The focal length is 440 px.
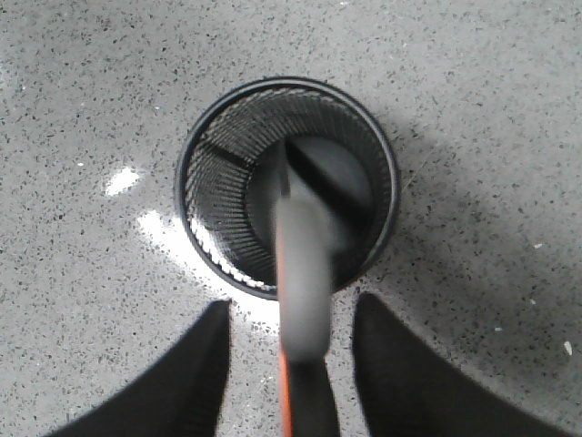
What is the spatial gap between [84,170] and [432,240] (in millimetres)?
220

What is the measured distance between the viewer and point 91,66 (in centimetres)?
28.9

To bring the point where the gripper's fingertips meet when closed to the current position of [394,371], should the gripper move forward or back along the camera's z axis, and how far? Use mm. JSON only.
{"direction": "back", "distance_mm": 38}

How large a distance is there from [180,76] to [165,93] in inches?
0.58

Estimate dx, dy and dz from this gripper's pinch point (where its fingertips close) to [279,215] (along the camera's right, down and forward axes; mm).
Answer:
(-5, -30, 9)

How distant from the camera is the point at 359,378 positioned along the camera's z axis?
10.9cm

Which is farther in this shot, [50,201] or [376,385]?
[50,201]

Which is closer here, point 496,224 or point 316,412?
point 316,412

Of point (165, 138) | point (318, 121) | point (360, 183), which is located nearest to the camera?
point (318, 121)

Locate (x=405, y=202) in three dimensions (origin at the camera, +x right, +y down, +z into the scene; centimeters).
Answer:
(6.5, -0.4, 26.3)

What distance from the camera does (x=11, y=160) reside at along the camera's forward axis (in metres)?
0.292

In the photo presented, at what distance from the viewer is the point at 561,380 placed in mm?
250

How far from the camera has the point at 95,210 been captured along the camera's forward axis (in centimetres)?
28.4

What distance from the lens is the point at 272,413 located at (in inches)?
10.50

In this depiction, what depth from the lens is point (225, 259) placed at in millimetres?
184

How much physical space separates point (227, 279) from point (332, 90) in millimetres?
86

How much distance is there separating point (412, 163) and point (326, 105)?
0.091 m

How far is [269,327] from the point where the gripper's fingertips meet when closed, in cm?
15.7

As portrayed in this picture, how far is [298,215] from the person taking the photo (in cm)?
12.5

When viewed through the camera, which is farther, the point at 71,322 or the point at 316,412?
the point at 71,322

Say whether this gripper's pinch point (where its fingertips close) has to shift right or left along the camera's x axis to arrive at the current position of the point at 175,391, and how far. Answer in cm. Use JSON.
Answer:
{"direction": "left", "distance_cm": 2.0}

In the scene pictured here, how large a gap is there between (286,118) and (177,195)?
79 millimetres

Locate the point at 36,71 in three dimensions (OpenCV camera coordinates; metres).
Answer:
(-0.168, -0.089, 0.293)

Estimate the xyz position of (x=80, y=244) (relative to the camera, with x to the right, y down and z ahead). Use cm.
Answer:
(-13.5, 2.2, 28.4)

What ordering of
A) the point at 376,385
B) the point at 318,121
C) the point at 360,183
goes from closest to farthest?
the point at 376,385
the point at 318,121
the point at 360,183

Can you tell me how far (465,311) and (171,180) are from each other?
192 millimetres

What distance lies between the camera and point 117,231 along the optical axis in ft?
0.925
